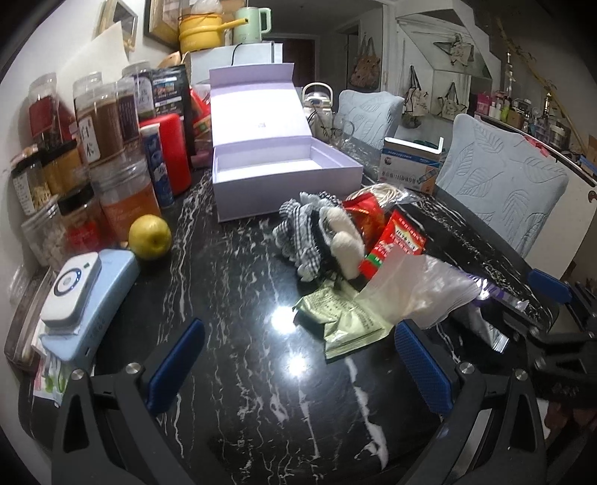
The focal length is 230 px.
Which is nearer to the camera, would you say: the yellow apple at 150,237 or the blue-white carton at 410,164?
The yellow apple.
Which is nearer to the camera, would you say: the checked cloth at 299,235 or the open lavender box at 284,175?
The checked cloth.
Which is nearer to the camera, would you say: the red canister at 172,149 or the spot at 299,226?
The spot at 299,226.
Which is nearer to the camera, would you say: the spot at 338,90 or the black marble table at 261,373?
The black marble table at 261,373.
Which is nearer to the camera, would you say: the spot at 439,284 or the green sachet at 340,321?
The spot at 439,284.
